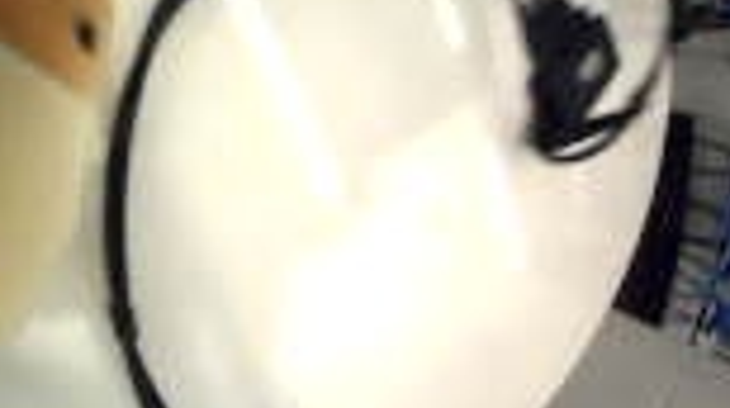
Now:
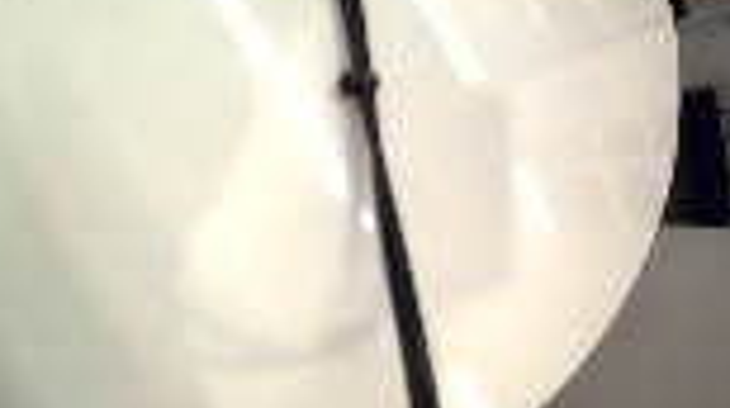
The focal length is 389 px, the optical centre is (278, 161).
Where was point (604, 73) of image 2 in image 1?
[498, 374]
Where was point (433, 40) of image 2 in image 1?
out of view
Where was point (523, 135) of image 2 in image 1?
out of view
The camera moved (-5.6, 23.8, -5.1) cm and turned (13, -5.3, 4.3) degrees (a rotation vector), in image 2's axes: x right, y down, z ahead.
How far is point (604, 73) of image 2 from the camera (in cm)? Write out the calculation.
Match in image 1: (498, 374)
Lens distortion: too large to triangulate
Depth ≈ 20.9 cm
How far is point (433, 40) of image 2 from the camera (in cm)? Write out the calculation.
Match in image 1: out of view, so can't triangulate
Depth ≈ 16.9 cm
